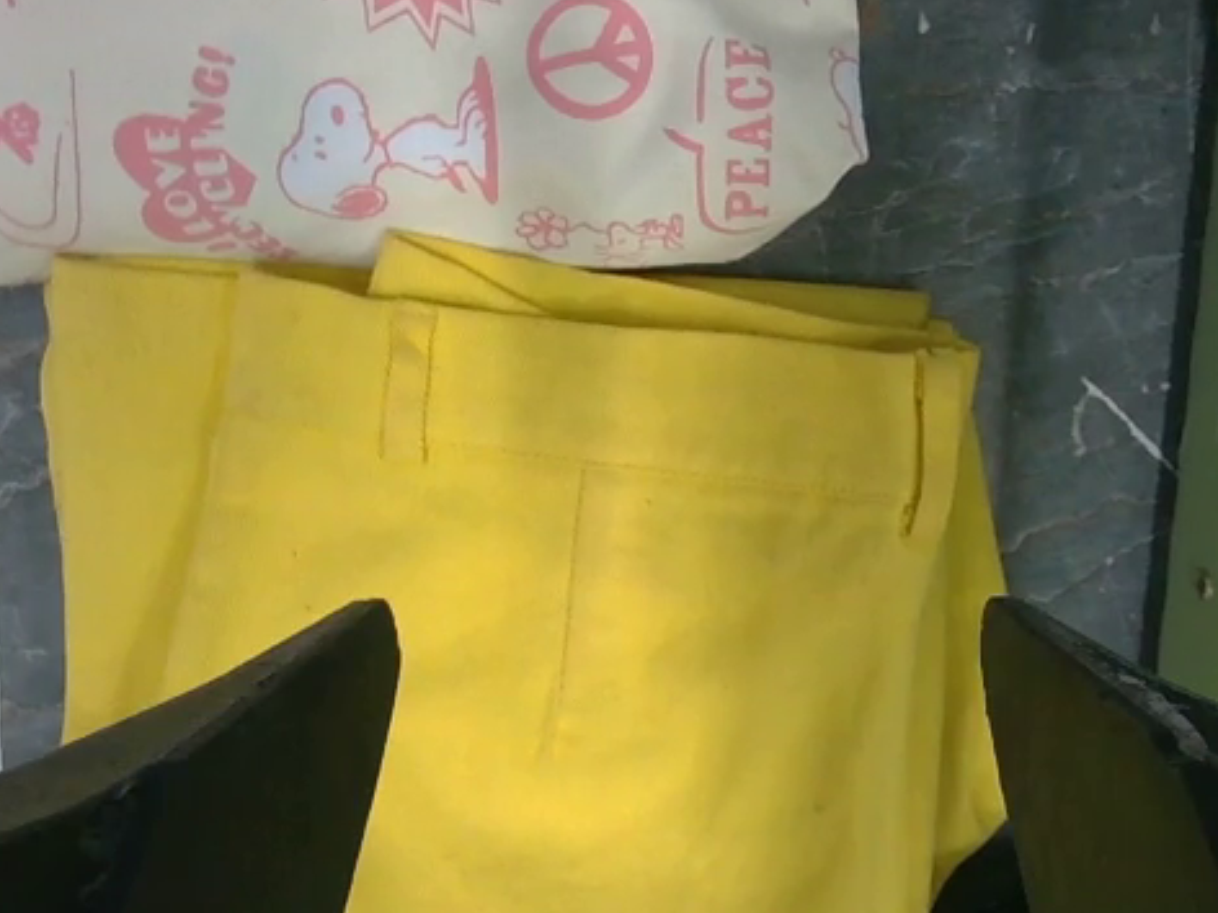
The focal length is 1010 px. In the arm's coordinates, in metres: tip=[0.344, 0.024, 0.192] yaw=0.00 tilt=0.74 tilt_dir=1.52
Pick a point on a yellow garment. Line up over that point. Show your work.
Yellow garment: pixel (669, 527)
Where the gripper would land: (668, 487)
Error right in the image ≈ 0.000 m
Error up in the image ≈ -0.012 m
Image right, in the arm's axes = (cos(yaw), sin(yaw)) = (cos(0.00), sin(0.00)) = (1.000, 0.000)
Image up, in the arm's axes = (-sin(yaw), cos(yaw)) = (0.000, 1.000)
Move = error right × image right + error up × image up = 0.000 × (1.000, 0.000) + (-0.012) × (0.000, 1.000) = (0.000, -0.012) m
New position = tip + move = (0.344, 0.024) + (0.000, -0.012) = (0.344, 0.012) m
Length of the move = √(0.000² + (-0.012)²) = 0.012 m
Already lined up (within 0.02 m)? 0.012 < 0.02, so yes
